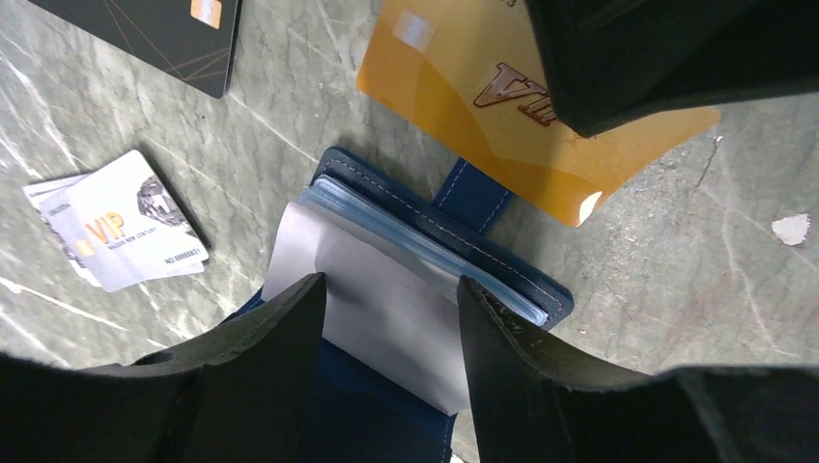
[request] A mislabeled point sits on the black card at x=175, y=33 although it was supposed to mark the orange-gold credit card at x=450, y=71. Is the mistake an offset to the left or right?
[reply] Left.
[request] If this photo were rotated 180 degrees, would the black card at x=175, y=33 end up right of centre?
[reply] Yes.
